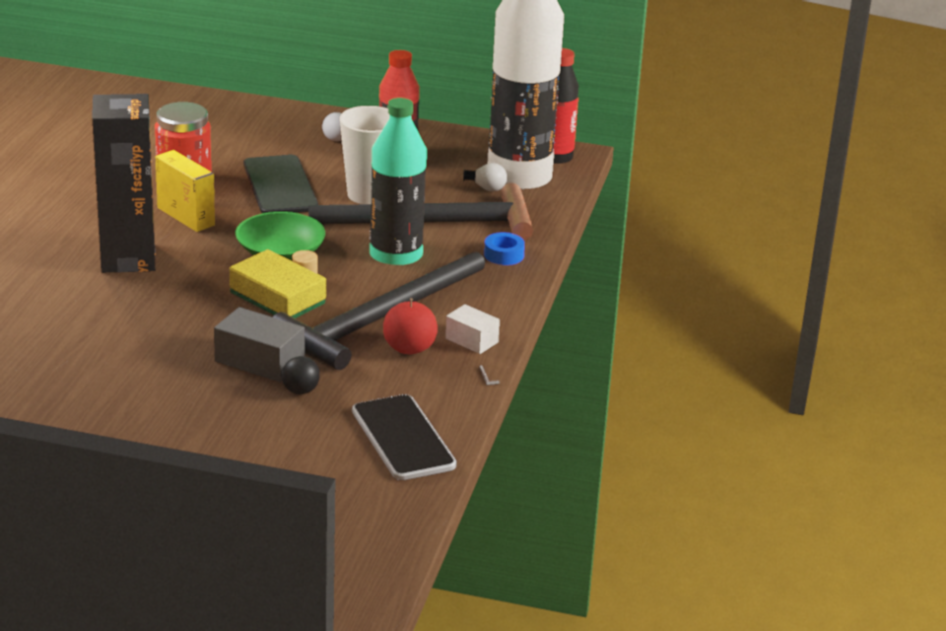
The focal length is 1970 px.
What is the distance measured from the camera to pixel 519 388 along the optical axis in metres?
3.151

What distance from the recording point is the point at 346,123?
257.3cm

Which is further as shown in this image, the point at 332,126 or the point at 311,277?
the point at 332,126

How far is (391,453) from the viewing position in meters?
2.085

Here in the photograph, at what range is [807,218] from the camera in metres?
4.652

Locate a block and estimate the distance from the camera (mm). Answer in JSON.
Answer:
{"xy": [257, 343], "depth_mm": 2196}

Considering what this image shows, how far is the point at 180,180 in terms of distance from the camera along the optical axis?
8.161ft

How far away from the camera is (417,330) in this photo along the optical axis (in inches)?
88.09

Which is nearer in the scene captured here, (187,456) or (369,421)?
(187,456)

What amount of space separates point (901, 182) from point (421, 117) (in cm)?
219.7

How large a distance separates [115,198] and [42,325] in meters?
0.180

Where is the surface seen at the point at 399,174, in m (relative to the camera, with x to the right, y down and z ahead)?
(-0.089, -0.172, 2.387)

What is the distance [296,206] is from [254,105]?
33.5 cm

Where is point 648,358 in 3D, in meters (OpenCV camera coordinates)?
(0.365, 0.089, 4.079)

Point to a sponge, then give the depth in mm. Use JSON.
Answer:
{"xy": [277, 284], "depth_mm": 2326}

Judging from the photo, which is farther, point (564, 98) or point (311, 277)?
point (564, 98)

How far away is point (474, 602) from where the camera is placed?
11.052 feet

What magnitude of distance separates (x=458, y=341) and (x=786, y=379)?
73.36 inches

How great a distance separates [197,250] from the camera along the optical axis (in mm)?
2459
